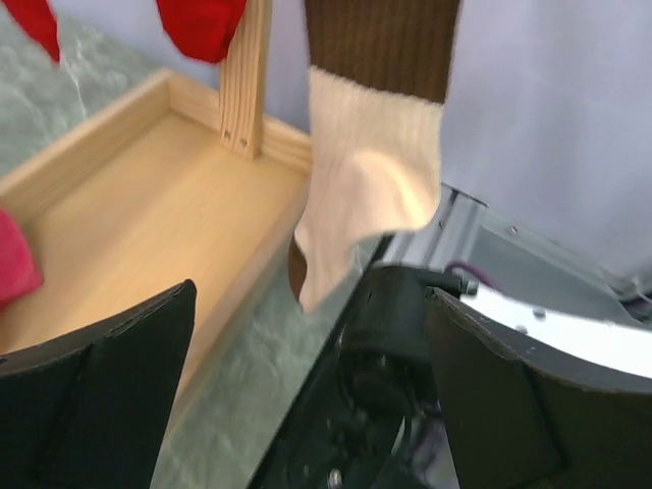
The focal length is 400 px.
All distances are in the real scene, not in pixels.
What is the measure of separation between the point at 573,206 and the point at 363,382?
37.9cm

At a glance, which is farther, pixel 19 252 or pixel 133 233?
pixel 133 233

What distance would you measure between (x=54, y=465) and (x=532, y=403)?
0.089m

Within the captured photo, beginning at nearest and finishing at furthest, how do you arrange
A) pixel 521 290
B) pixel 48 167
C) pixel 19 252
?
pixel 19 252
pixel 48 167
pixel 521 290

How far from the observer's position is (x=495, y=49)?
0.392 metres

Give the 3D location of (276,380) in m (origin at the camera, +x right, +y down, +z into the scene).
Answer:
(-0.042, 0.116, 0.345)

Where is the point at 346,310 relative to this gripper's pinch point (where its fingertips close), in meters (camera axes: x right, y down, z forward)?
(0.028, 0.045, 0.246)

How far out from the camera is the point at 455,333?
4.45 inches

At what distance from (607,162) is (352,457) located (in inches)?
15.40

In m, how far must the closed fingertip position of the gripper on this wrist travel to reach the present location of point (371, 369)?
0.107

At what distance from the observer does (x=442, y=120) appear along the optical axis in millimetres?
471

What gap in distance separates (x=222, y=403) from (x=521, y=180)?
1.348 ft

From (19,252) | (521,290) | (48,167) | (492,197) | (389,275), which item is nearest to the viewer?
(389,275)

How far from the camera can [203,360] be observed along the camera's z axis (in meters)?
0.296

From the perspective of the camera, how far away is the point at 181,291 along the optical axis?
0.446 feet

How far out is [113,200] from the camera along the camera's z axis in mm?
407

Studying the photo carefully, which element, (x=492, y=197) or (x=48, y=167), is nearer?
(x=48, y=167)

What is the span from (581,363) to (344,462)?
0.272 meters

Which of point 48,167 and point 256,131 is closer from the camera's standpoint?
point 48,167

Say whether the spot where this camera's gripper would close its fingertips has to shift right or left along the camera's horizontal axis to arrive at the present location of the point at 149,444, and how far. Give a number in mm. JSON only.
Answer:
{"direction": "left", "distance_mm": 44}

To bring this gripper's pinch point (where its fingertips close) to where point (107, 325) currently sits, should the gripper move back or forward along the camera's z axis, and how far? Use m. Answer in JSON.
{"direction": "back", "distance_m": 0.048}

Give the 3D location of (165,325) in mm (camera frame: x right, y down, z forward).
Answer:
(-48, 24, 121)

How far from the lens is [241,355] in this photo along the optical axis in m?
0.351

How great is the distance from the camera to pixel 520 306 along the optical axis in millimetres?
235

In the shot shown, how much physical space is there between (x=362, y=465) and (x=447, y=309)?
24.1 cm

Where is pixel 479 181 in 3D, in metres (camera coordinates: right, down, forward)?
(0.196, -0.083, 0.504)

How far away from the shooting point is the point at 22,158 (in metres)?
0.419
